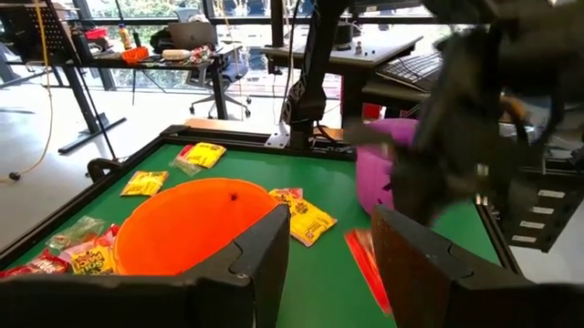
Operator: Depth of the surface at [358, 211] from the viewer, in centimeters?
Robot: 52.7 cm
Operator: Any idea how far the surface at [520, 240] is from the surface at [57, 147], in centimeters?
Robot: 326.3 cm
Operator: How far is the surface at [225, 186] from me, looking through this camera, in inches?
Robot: 15.1 in
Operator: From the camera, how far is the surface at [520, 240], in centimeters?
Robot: 66.7 cm
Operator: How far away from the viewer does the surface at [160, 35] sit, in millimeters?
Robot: 2208 mm
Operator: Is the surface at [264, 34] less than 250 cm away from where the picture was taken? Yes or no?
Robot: No
